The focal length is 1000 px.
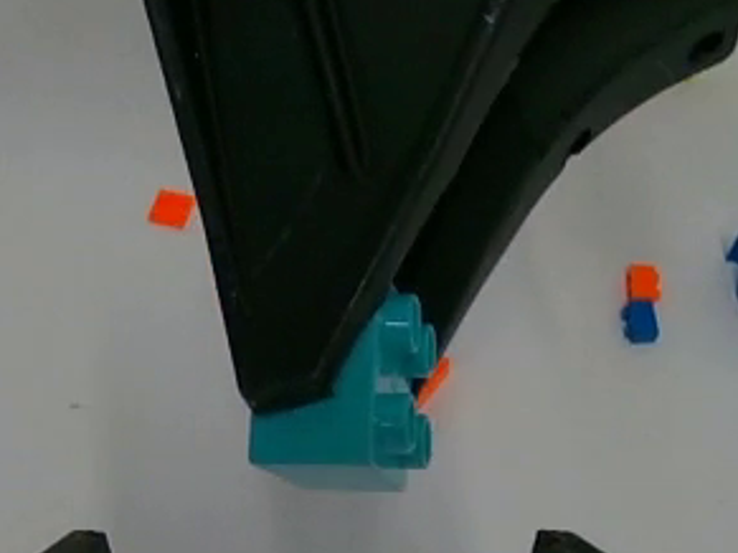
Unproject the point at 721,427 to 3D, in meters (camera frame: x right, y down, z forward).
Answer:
(0.131, 0.057, 0.372)

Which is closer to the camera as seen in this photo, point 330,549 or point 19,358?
point 330,549

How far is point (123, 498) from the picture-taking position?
358mm

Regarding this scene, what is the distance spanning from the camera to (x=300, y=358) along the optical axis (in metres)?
0.14

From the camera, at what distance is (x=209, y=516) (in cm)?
35.4

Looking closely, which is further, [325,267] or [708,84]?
[708,84]

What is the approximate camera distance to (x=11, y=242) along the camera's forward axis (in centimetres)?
42.1

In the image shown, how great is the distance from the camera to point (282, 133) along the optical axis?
15.3 cm

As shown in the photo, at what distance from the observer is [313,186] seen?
151 millimetres

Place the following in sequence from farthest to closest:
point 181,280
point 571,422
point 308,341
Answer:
point 181,280 → point 571,422 → point 308,341

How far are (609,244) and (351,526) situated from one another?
160mm

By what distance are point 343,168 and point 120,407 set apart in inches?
10.01

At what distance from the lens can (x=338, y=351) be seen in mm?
145

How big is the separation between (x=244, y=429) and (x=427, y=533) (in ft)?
0.26

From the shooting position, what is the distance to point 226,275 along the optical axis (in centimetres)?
14.9

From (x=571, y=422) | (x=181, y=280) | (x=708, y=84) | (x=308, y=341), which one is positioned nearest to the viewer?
(x=308, y=341)

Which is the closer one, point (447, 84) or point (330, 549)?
point (447, 84)

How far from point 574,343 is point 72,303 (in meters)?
0.20

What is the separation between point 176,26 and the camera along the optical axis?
155mm

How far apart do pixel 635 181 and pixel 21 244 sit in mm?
260

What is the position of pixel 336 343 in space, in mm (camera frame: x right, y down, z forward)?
(-5, 10, 145)

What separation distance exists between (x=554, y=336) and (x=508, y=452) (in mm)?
54

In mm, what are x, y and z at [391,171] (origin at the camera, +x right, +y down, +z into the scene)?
(3, -15, 149)
